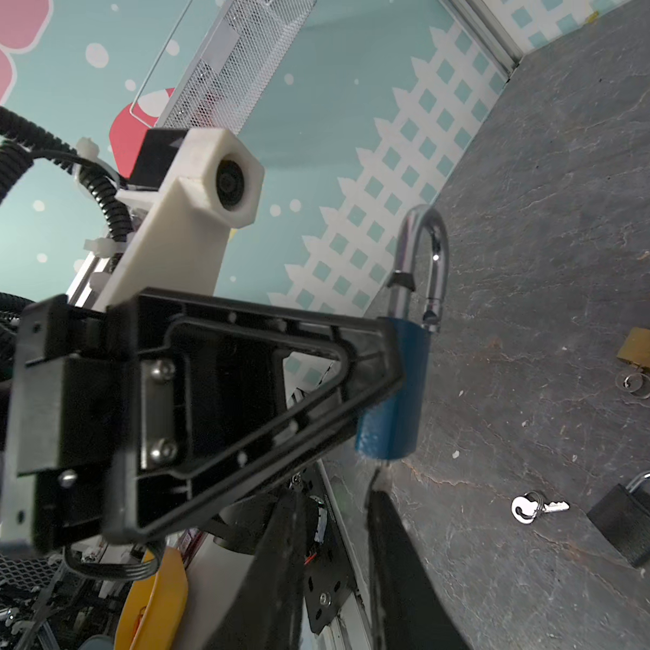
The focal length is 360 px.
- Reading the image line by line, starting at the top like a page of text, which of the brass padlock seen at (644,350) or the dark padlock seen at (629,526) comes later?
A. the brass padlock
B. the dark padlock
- B
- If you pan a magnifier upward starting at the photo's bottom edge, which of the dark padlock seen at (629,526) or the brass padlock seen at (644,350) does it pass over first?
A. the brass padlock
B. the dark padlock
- B
